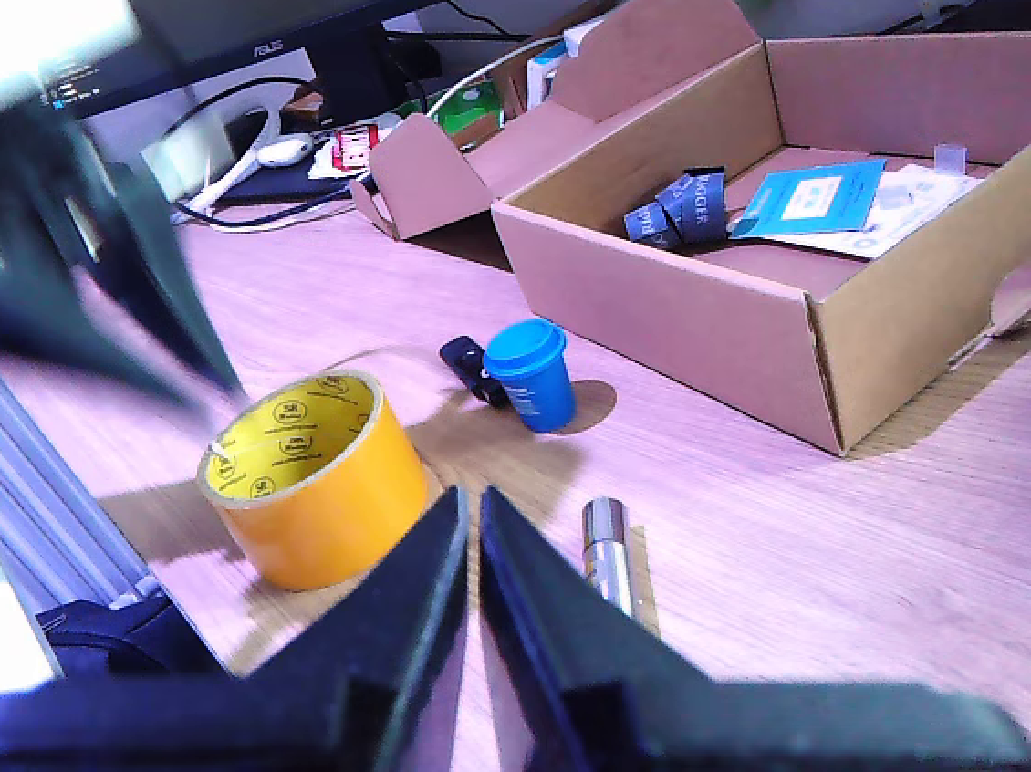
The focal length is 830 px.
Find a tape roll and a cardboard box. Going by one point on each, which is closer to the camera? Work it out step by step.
Tape roll: at (322, 480), depth: about 31.8 cm
Cardboard box: at (758, 287), depth: about 27.0 cm
Depths: 27.0 < 31.8
Closer: cardboard box
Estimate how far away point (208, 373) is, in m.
0.306
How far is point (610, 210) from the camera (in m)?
0.469
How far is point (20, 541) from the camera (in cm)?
121.6
